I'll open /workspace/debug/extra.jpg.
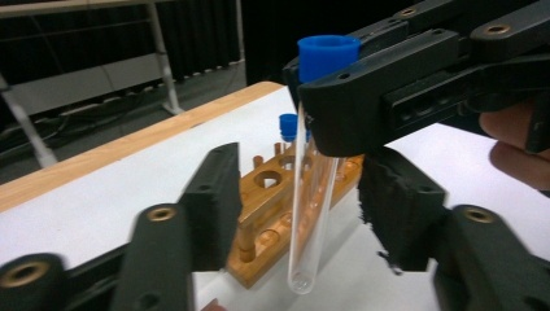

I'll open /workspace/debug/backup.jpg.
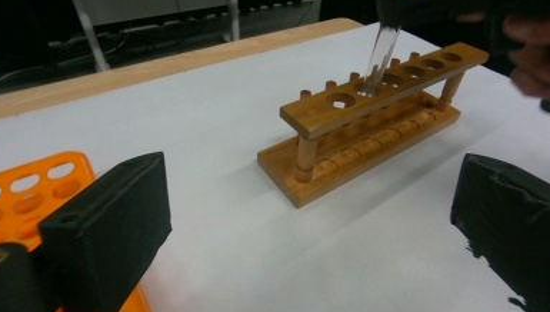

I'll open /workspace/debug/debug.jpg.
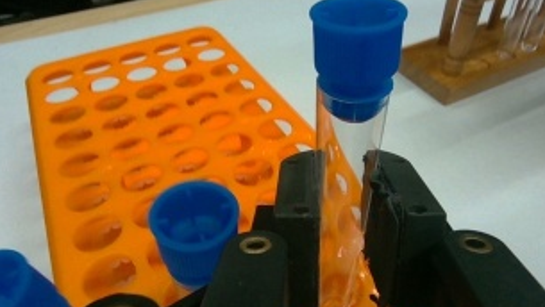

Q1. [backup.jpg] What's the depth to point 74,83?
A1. 440mm

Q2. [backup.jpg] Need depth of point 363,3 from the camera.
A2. 1269mm

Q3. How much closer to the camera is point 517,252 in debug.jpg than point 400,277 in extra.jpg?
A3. 58mm

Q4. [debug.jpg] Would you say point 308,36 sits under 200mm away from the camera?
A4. no

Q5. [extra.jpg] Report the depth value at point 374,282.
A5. 244mm

